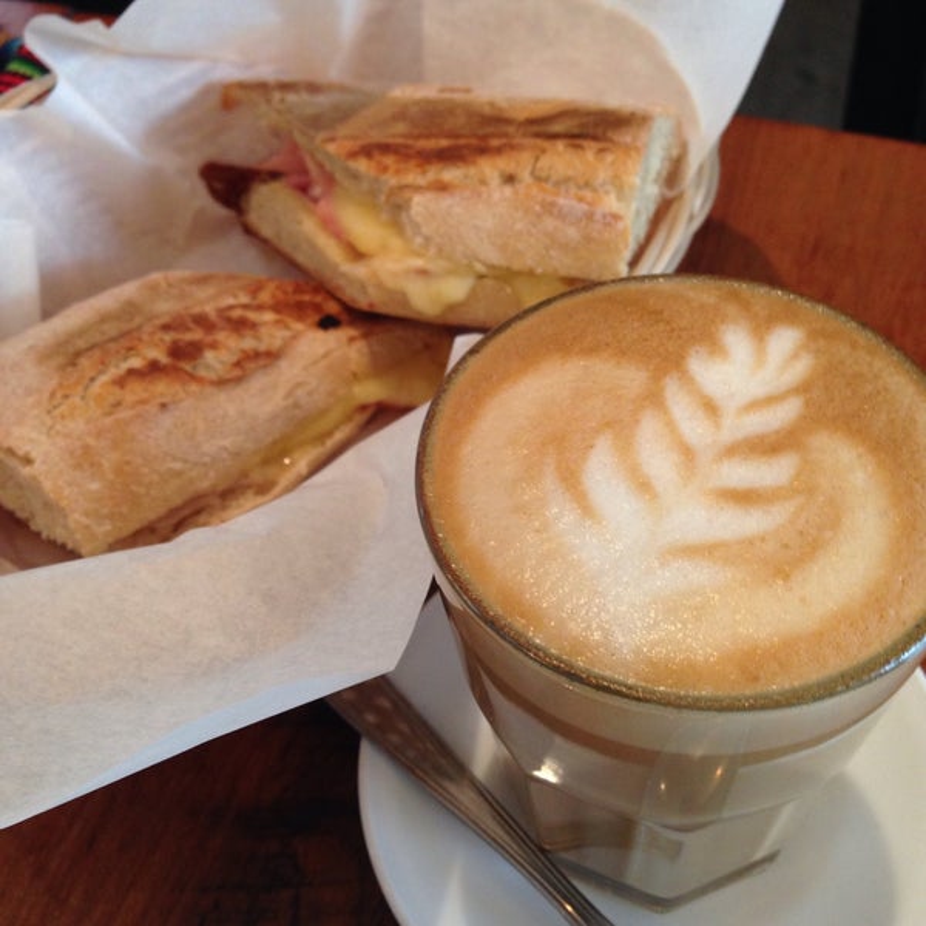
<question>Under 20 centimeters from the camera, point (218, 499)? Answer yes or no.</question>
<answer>No.</answer>
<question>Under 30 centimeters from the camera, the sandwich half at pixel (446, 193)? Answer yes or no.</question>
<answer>No.</answer>
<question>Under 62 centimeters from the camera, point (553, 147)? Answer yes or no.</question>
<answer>Yes.</answer>
